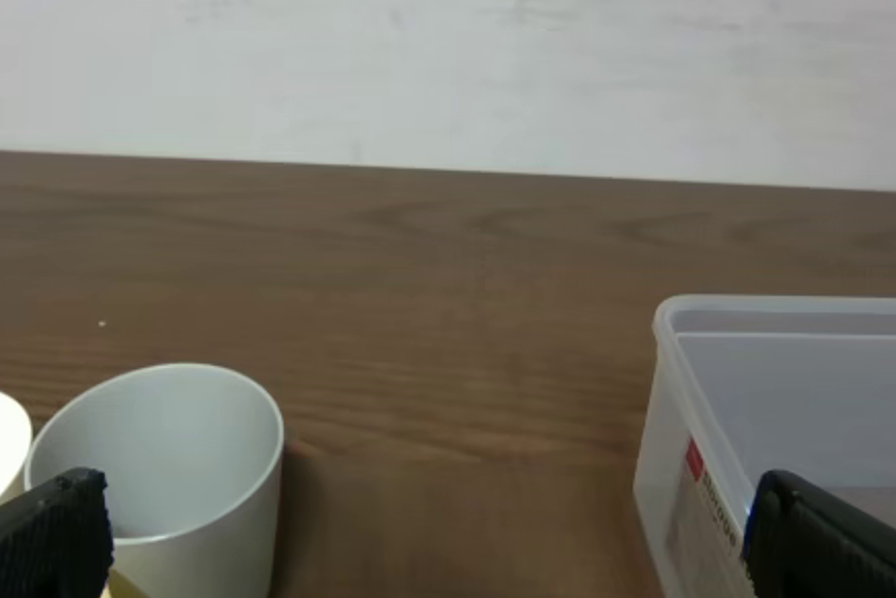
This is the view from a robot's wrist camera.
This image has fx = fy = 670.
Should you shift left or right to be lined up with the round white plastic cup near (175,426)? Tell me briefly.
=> Looks like left.
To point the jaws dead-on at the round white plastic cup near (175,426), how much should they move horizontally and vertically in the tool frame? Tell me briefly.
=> Go 9.3 cm to the left and 9.3 cm down.
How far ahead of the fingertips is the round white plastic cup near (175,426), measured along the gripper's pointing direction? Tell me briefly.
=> About 13.0 cm, forward only.
